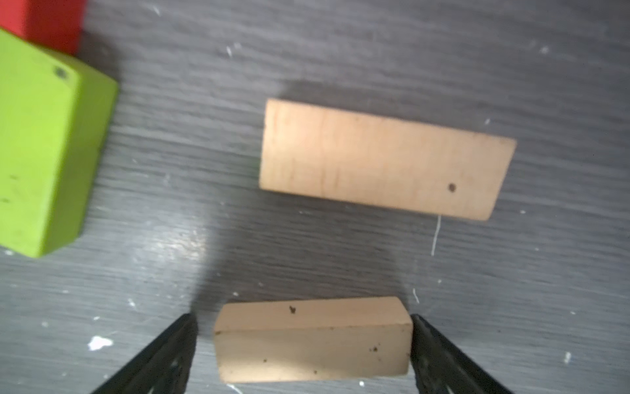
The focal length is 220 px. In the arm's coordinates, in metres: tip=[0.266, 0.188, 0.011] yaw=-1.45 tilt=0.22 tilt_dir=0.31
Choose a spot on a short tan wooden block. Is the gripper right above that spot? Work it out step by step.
Short tan wooden block: at (314, 344)
Spot straight below the gripper: (302, 323)
Offset right in the picture ≈ 0.005 m
Offset up in the picture ≈ 0.004 m
Picture right, in the arm's axes = (cos(yaw), sin(yaw)) = (cos(-1.45), sin(-1.45)) = (0.121, -0.993)
Picture up, in the arm's axes = (-sin(yaw), cos(yaw)) = (0.993, 0.121)
Move = offset right * picture right + offset up * picture up = 0.005 * (0.121, -0.993) + 0.004 * (0.993, 0.121) = (0.005, -0.004) m
Goal = tip + move = (0.266, 0.188) + (0.005, -0.004) = (0.271, 0.184) m
Distance to move = sqrt(0.005^2 + (-0.004)^2) = 0.006 m
Lined up (within 0.02 m)? 0.006 < 0.02, so yes
